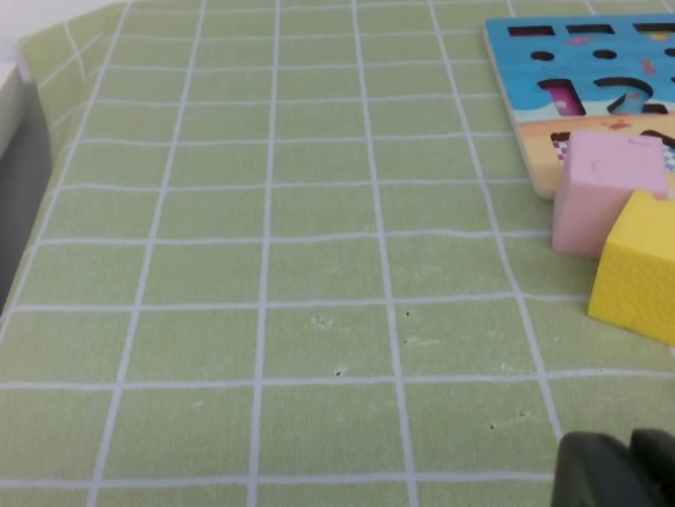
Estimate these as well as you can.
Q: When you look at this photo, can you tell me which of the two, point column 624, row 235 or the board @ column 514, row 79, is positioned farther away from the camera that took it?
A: the board @ column 514, row 79
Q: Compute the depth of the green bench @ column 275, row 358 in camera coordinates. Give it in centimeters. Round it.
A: around 33cm
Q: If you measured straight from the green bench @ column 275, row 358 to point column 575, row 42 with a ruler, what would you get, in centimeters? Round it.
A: around 33cm
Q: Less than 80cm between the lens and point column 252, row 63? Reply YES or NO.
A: YES
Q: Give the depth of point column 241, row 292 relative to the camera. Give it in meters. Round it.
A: around 0.36m
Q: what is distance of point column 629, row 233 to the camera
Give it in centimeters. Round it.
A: around 32cm
